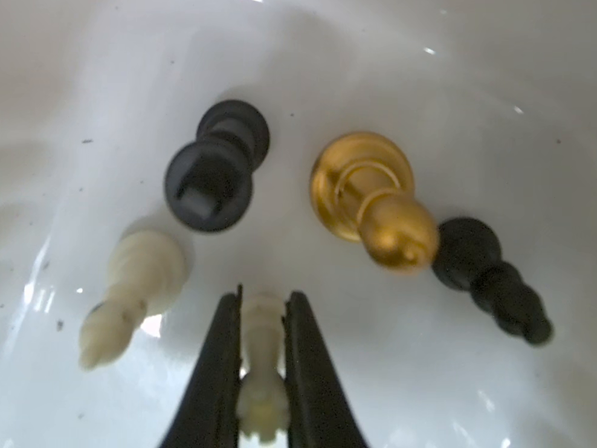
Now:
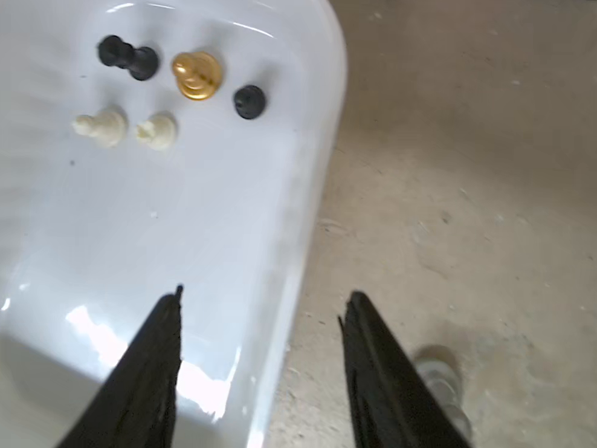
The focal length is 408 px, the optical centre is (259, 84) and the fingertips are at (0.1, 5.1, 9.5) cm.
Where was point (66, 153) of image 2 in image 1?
[44, 308]
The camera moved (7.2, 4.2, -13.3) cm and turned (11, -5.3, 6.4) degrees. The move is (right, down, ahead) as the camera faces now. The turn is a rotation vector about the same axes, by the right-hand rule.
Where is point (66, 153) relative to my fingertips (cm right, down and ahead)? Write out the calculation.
Same point in image 1: (44, 308)
Lens distortion: small
Without the rotation = (44, 308) rotated by (-11, 5.3, -6.4) degrees = (97, 434)
Shift in y = 434 − 153 = 281 px
Pixels from centre = 434 − 84 = 350 px
Depth = (focal length × move down − pixels from centre × move ahead) ÷ shift = (408 × 4.2 − 350 × (-13.3)) ÷ 281 = (1713.6 − (-4655)) ÷ 281 = 6368.6 ÷ 281 = 22.7 cm
Right of the camera ≈ -10.7 cm
Down from the camera ≈ 3.6 cm
Offset = (right, down, depth) − fingertips = (-10.7, 3.6, 22.7) − (0.1, 5.1, 9.5) = (-10.8, -1.5, 13.2) cm
Between the fingers? no
